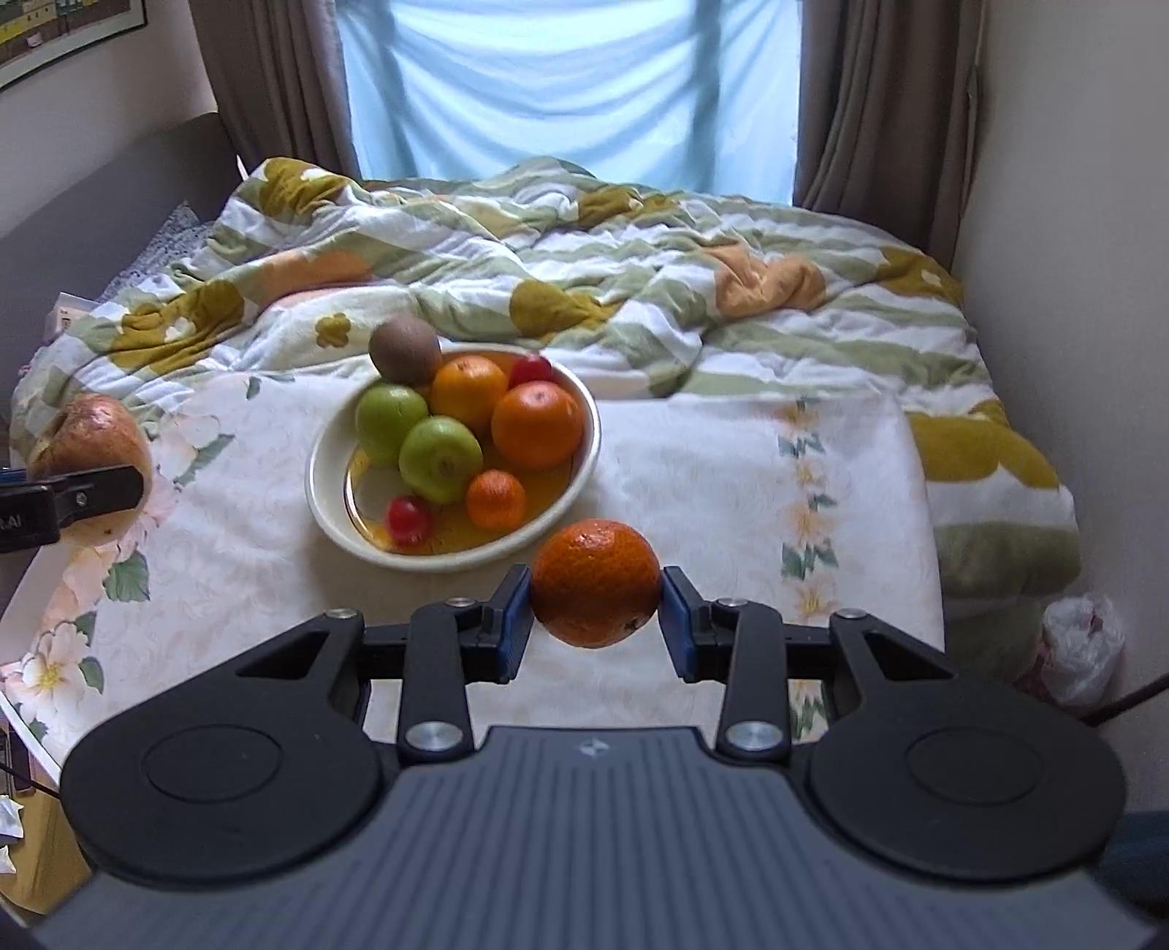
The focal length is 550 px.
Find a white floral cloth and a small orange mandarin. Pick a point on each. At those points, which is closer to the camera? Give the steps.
White floral cloth: at (731, 483), depth ~ 35.1 cm
Small orange mandarin: at (596, 582), depth ~ 12.2 cm
Depths: 12.2 < 35.1
Closer: small orange mandarin
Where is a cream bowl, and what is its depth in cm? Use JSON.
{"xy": [329, 505], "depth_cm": 32.0}
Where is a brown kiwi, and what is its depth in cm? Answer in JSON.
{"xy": [404, 349], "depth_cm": 36.0}
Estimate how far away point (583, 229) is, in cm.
108.0
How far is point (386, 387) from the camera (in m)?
0.347
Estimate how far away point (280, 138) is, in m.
1.224
